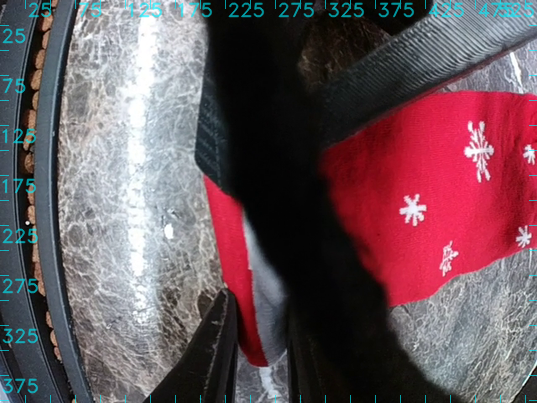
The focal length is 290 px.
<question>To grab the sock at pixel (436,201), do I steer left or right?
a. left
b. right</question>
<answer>b.</answer>
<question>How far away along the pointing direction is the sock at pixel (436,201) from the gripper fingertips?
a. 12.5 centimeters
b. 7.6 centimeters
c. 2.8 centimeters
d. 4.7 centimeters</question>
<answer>c.</answer>
